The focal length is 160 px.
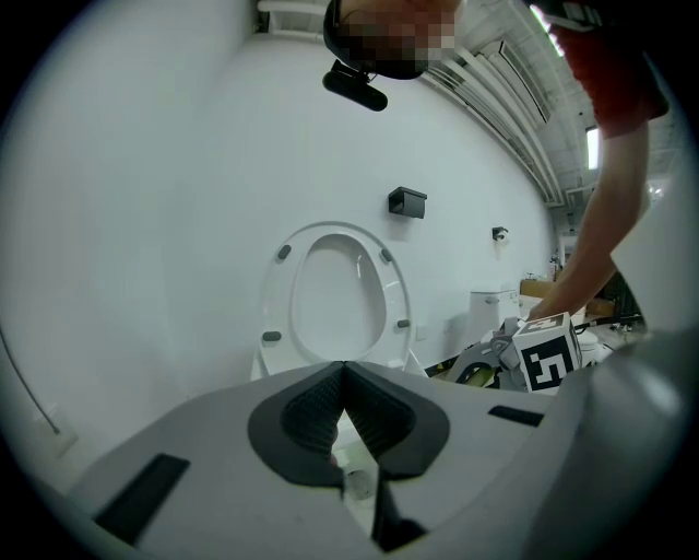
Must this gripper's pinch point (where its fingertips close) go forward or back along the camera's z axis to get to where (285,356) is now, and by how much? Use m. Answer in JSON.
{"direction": "forward", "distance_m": 0.214}

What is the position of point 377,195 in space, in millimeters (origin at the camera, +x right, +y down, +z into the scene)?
(148, -428, 762)

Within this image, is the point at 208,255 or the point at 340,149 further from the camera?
the point at 340,149

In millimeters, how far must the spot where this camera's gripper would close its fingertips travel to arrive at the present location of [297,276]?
287

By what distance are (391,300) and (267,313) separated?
11.81 inches

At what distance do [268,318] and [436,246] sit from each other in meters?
0.956

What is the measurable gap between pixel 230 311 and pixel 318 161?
760 millimetres

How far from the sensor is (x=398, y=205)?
0.744m

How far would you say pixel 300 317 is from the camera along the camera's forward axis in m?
0.361

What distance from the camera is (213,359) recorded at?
1.839ft

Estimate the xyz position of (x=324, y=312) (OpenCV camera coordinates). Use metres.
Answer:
(-0.055, 0.076, 0.392)

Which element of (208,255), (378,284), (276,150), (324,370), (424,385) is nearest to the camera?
(424,385)

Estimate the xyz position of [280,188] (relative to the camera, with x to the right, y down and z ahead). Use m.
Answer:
(-0.285, -0.390, 0.616)

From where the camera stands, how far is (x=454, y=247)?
3.186 ft

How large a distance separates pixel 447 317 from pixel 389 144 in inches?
44.31

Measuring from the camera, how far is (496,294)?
683mm

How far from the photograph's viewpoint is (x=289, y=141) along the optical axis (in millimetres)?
607

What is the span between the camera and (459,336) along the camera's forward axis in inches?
41.15

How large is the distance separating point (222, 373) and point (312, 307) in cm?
62.2

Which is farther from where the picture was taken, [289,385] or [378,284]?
[378,284]

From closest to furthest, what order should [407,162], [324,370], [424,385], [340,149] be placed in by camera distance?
[424,385] → [324,370] → [340,149] → [407,162]

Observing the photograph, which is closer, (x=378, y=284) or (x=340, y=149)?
(x=378, y=284)

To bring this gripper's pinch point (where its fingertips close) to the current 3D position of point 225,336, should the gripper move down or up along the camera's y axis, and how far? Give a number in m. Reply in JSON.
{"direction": "down", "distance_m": 0.179}

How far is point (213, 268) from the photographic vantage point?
0.551 m

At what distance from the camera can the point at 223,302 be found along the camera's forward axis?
0.571m

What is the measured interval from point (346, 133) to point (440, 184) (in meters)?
0.669

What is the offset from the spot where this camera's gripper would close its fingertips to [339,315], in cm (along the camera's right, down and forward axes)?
(-2.9, 3.3, 29.2)
